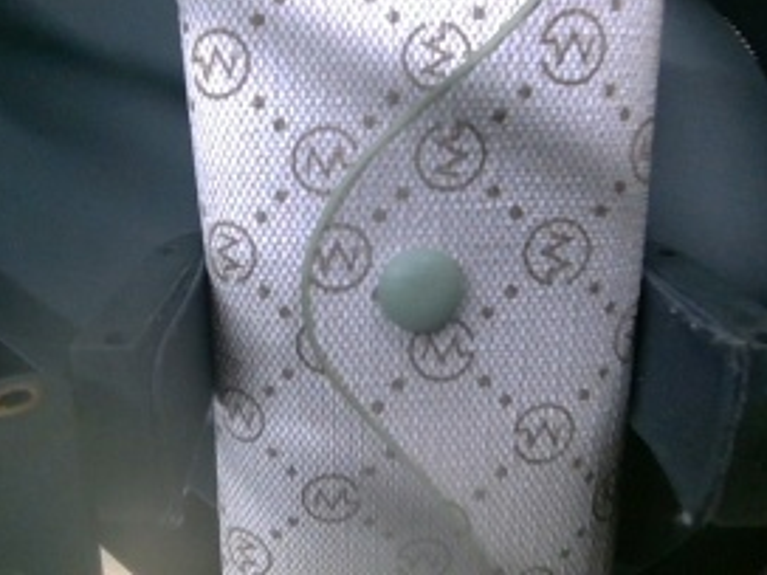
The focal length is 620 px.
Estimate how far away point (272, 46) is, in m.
0.072
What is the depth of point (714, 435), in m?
0.069
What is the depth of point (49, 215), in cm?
17.2
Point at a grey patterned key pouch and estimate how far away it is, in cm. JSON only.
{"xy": [418, 74], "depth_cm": 7.1}
